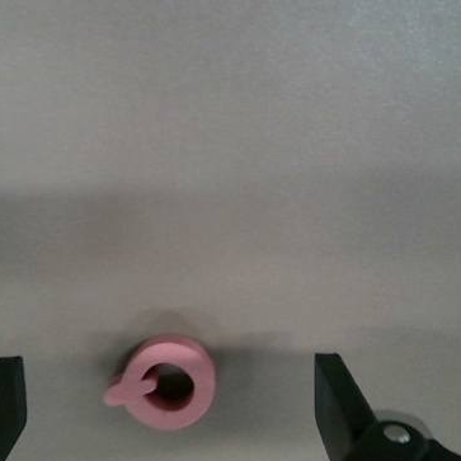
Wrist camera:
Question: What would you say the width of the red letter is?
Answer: About 3.3 cm.

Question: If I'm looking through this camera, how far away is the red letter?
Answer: About 17.3 cm.

